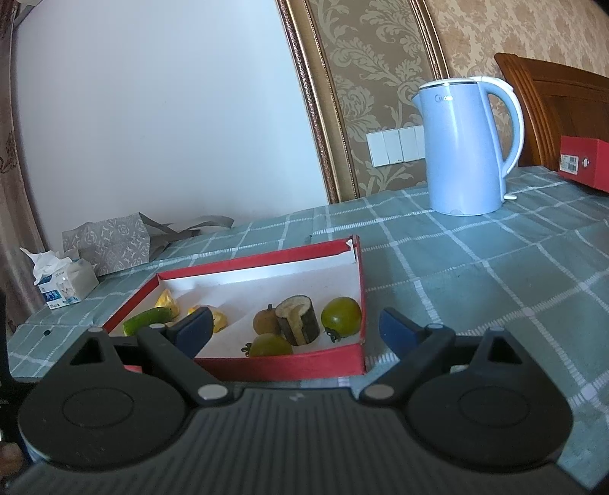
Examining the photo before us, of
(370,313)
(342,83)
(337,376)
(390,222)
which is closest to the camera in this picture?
(337,376)

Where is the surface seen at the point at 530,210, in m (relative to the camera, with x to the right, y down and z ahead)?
(0.398, -0.055, 0.361)

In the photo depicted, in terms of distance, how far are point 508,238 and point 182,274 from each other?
18.96 inches

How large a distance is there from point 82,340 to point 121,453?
2.04 inches

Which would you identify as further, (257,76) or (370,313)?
(257,76)

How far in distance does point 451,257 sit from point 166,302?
1.203 ft

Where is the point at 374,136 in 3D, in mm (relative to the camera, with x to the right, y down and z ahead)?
(197, -270, 670)

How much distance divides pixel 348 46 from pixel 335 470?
78.3 cm

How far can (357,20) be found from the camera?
560 millimetres

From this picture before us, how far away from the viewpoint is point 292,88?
0.713 meters

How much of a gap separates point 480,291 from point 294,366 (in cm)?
19.7

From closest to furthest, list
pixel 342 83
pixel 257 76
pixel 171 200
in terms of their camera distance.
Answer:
pixel 342 83 → pixel 257 76 → pixel 171 200

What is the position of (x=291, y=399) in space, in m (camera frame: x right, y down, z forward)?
(-0.001, 0.034, 0.054)

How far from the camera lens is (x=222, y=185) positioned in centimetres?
82.0

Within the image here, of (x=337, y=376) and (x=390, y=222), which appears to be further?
(x=390, y=222)

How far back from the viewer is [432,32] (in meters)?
0.548

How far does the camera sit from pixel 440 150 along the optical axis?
0.421 metres

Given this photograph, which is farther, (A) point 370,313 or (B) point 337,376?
(A) point 370,313

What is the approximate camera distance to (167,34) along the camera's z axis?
64.9cm

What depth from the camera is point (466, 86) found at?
0.347 metres

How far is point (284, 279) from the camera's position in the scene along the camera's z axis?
0.367 meters

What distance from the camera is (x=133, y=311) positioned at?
350mm

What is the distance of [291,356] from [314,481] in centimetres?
16.6
